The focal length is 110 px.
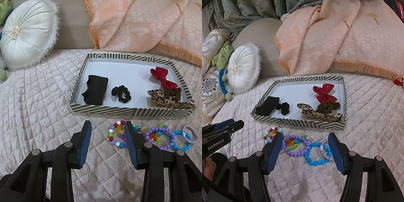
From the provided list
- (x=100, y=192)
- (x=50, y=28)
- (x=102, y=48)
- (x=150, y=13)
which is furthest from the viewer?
(x=102, y=48)

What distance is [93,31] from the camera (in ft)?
1.306

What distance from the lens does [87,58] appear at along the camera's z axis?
0.376 m

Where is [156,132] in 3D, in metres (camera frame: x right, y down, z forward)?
(0.120, 0.070, 0.214)

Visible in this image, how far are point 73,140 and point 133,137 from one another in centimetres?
5.1

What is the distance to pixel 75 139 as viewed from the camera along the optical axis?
0.087 metres

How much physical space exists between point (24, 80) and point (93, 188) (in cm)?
43.3

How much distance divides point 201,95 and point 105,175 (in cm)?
41.1

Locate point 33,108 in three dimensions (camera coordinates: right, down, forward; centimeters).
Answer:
(-19.8, 2.2, 28.4)

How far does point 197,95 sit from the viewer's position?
0.283m

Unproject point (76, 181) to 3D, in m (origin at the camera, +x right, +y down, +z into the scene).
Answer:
(-0.051, 0.156, 0.170)

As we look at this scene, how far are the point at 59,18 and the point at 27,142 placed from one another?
0.502 metres

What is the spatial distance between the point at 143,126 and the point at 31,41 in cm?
51.2

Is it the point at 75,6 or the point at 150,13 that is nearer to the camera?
the point at 150,13

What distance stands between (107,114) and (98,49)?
354 millimetres

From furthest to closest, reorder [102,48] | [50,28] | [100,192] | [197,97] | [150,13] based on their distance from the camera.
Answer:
1. [102,48]
2. [50,28]
3. [150,13]
4. [197,97]
5. [100,192]

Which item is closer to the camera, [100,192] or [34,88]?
[100,192]

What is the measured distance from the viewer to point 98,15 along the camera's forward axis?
0.344 m

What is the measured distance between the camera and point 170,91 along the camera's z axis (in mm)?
264

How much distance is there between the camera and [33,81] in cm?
35.8

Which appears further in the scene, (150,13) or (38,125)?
(150,13)

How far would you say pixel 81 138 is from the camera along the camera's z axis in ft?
0.285

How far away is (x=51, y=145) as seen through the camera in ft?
0.703
